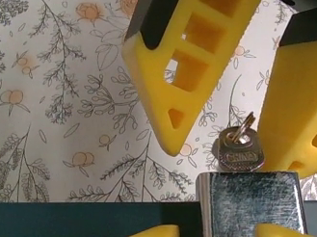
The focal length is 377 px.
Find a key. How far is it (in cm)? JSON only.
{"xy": [238, 147], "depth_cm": 11.1}
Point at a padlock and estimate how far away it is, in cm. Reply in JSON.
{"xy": [251, 210], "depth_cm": 9.8}
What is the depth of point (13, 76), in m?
0.268
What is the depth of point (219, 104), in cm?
28.1
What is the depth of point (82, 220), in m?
0.105
